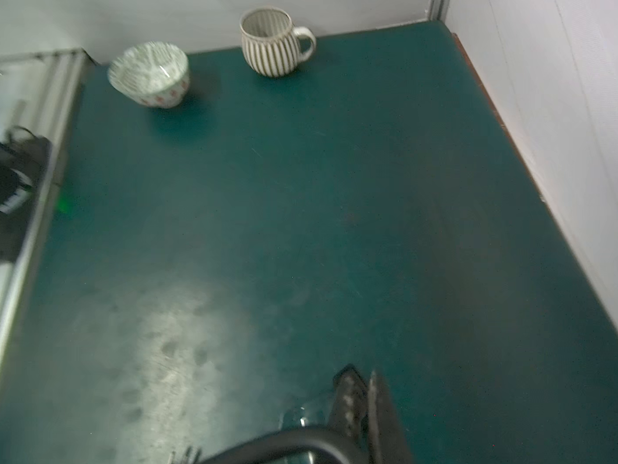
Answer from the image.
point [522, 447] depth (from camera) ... 12 in.
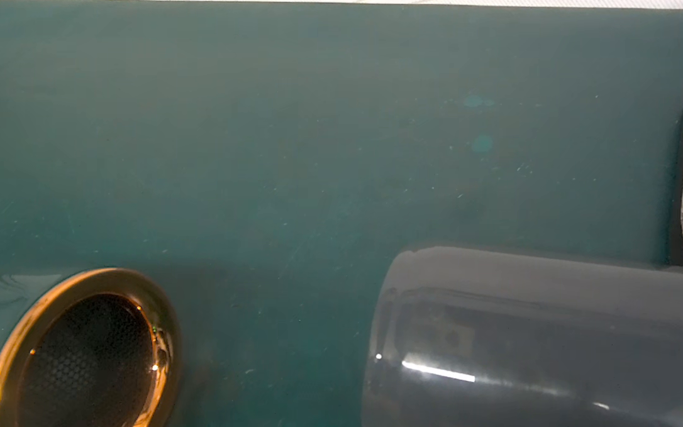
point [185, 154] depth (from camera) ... 13 in.
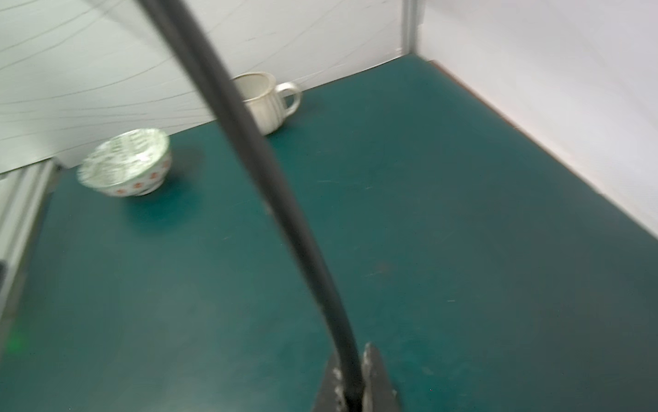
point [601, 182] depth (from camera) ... 16 in.
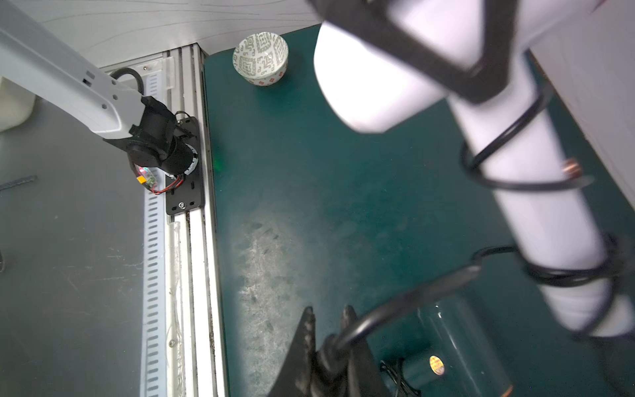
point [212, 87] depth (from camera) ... 21 in.
